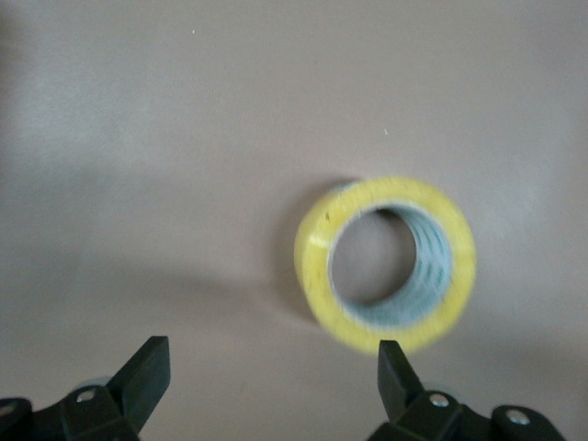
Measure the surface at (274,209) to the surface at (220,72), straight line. Approximately 100 mm
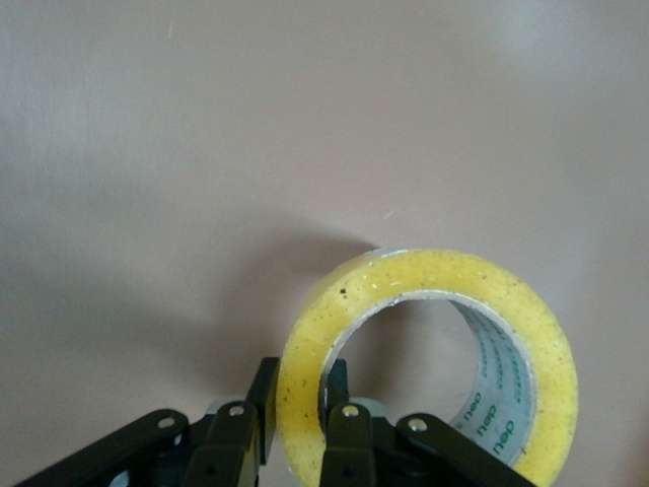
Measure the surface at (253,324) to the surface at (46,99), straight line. Approximately 147 mm
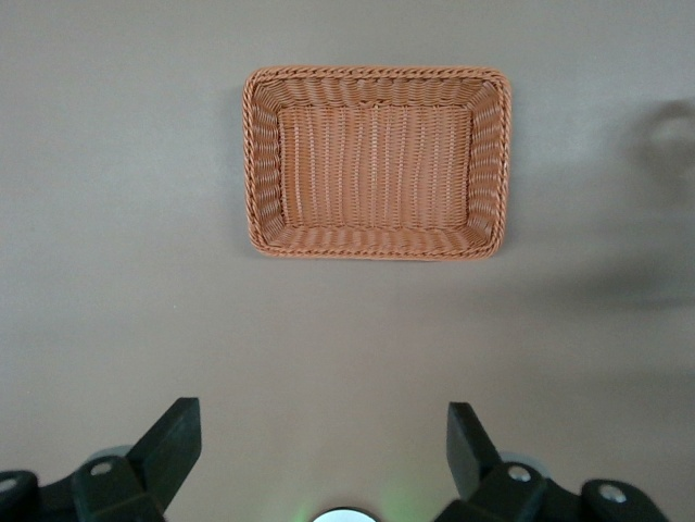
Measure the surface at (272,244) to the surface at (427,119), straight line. Approximately 279 mm
